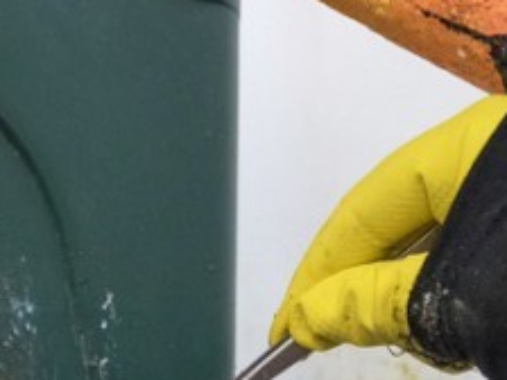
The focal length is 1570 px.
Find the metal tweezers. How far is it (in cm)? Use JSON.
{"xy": [256, 374], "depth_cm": 65.2}
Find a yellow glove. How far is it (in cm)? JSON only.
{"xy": [379, 231], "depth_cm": 60.9}
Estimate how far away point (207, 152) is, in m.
0.74
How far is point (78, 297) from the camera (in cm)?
67.2
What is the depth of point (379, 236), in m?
0.61
